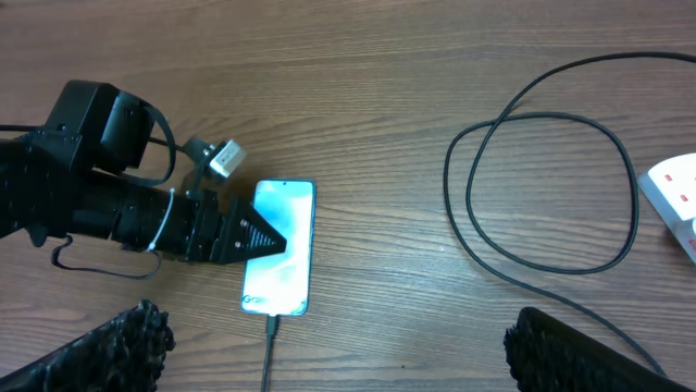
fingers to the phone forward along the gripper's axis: 26.5 centimetres
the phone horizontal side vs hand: left
